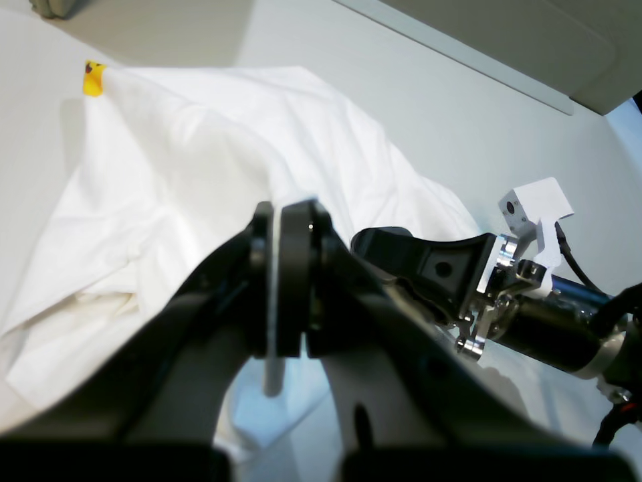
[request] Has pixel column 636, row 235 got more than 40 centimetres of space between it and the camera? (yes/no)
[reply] yes
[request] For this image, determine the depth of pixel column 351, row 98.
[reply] approx. 40.8 centimetres
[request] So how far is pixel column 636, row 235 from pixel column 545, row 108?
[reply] approx. 22.8 centimetres
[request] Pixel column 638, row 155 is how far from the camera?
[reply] approx. 66.1 centimetres
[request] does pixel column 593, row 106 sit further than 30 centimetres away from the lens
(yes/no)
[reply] yes
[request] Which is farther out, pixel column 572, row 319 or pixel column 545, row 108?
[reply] pixel column 545, row 108
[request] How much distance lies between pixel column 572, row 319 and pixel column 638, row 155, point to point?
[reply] approx. 61.2 centimetres
